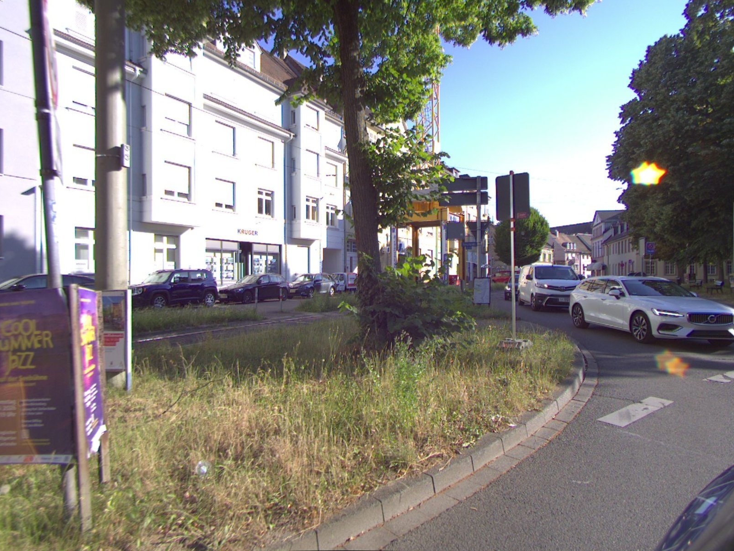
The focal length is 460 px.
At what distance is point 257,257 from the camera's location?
1138 inches

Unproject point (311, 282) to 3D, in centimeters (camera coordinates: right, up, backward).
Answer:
(-327, -37, -2651)

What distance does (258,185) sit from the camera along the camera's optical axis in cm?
2866

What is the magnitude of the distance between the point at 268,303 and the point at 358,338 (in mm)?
14669

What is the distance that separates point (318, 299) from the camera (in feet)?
59.8

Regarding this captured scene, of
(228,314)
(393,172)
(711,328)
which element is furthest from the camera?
(228,314)

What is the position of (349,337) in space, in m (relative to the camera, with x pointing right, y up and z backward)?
(-0.29, -0.96, -7.29)

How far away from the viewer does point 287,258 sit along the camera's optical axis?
30999 millimetres

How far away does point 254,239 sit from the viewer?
2830 centimetres

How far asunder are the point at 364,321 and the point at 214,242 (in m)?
20.8

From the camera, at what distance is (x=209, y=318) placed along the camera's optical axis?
12633 millimetres

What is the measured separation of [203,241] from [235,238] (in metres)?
2.57

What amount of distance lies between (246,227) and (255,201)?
5.87 feet

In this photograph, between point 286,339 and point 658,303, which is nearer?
point 286,339

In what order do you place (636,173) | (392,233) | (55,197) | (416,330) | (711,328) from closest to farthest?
(416,330), (711,328), (55,197), (636,173), (392,233)

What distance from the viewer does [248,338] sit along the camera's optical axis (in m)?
8.39

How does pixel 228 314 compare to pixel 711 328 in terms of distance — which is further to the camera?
pixel 228 314

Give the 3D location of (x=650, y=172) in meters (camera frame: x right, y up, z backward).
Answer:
(14.31, 5.01, -23.78)

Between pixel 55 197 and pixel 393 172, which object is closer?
pixel 393 172

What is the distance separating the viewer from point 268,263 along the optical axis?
29.7 meters

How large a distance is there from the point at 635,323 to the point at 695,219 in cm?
2855

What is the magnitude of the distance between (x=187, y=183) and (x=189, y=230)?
245 centimetres

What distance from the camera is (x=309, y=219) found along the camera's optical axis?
31.8m
